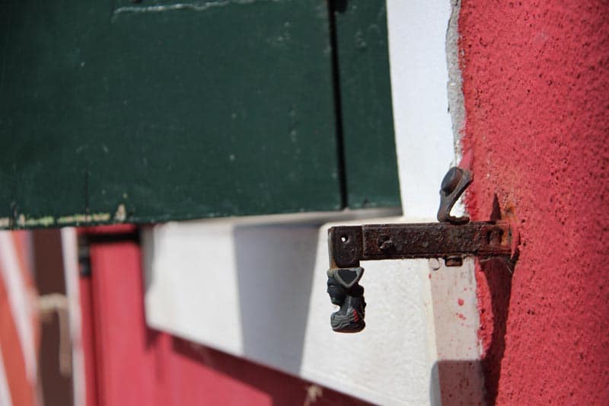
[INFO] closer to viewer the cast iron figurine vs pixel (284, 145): the cast iron figurine
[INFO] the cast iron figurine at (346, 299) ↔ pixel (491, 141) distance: 0.199 m
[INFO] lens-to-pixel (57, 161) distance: 1.095 m
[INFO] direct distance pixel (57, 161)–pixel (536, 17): 0.463 m
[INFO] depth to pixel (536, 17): 0.902 m
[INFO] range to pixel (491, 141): 0.980 m
